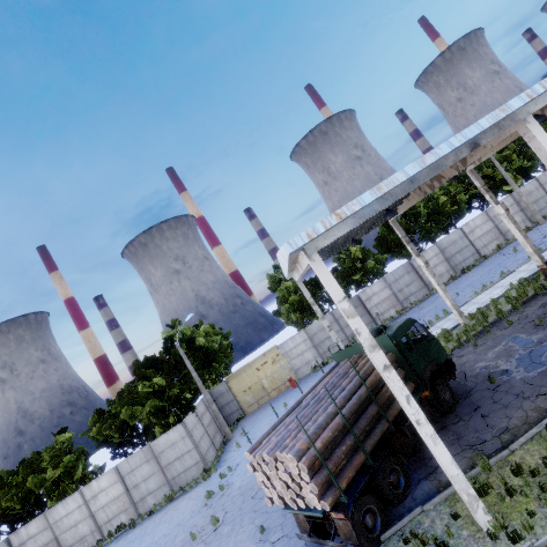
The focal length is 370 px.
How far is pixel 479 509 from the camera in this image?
922 cm

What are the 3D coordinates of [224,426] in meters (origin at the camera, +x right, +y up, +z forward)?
(-3.89, -12.11, 31.08)

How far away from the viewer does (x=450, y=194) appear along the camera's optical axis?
3816 cm

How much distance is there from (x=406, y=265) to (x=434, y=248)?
3.14 m

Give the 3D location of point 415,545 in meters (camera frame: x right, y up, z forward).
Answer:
(3.55, -6.71, 9.90)

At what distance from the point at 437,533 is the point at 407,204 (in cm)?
1403

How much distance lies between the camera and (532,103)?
9501 millimetres

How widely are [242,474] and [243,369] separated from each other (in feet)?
44.4

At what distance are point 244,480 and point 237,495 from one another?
4.29 ft

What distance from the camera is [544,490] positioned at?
927cm

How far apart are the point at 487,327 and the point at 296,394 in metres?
16.8

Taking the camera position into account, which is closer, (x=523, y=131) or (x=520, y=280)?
(x=523, y=131)

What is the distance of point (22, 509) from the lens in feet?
95.7

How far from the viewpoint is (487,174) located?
39.3 meters

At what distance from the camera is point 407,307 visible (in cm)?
3555

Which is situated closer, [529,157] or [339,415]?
[339,415]

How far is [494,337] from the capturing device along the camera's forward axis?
1862 centimetres

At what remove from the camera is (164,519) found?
23575 mm

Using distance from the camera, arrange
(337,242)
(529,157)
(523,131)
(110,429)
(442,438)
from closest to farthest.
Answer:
(523,131) < (442,438) < (337,242) < (110,429) < (529,157)

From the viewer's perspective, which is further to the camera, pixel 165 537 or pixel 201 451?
pixel 201 451

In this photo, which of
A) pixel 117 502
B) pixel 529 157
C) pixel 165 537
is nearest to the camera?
pixel 165 537

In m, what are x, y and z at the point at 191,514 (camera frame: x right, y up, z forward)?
(-4.53, -13.16, 21.83)

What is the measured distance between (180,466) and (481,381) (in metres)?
20.8
